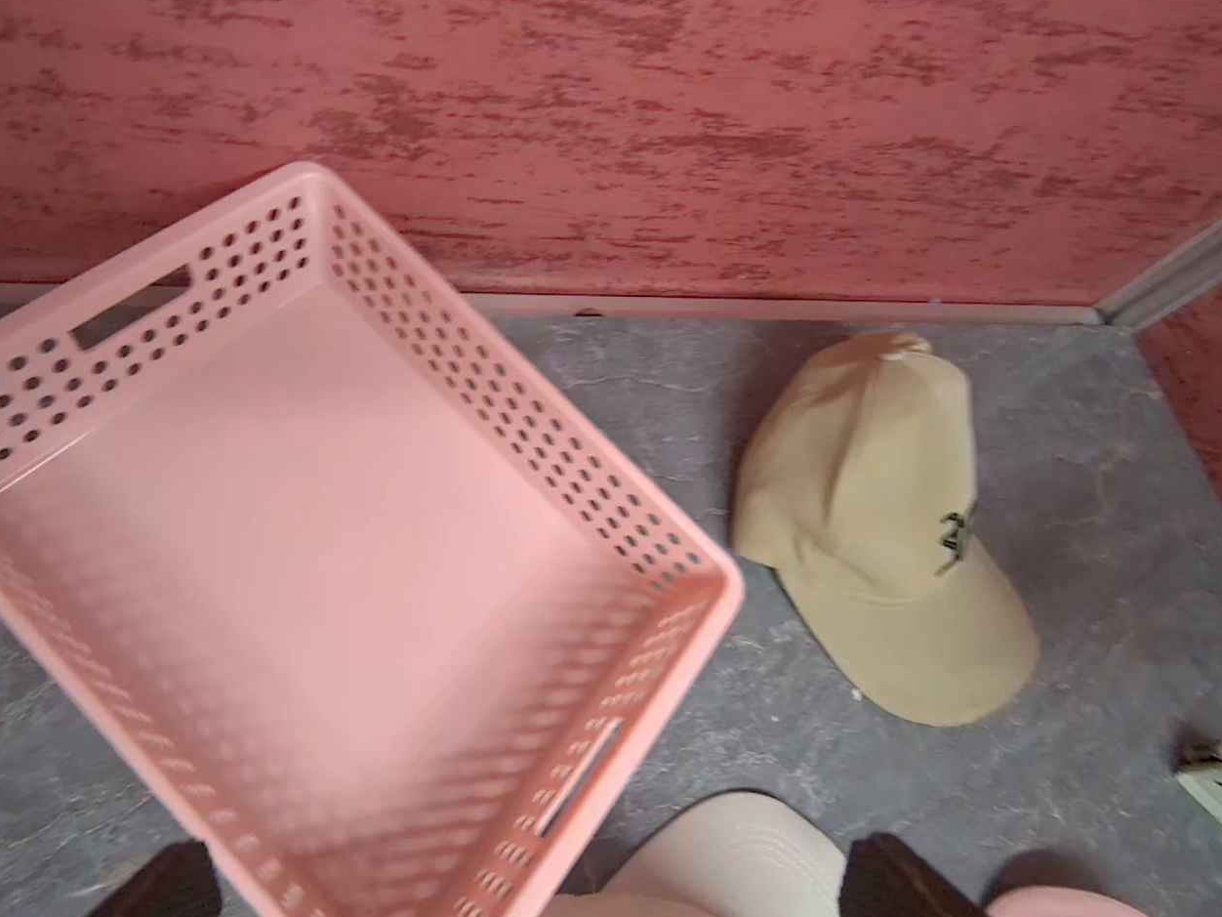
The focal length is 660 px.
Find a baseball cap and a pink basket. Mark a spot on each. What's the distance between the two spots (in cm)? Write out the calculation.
Baseball cap: pixel (859, 482), depth: about 39.8 cm
Pink basket: pixel (357, 588), depth: about 37.3 cm
Difference in the image plane: about 30.2 cm
Depth difference = 39.8 - 37.3 = 2.5 cm
Total distance = sqrt(difference in the image plane^2 + depth difference^2) = sqrt(30.2^2 + 2.5^2) = 30.3 cm
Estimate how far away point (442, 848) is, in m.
0.34
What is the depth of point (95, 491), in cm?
35.8
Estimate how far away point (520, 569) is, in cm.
40.1
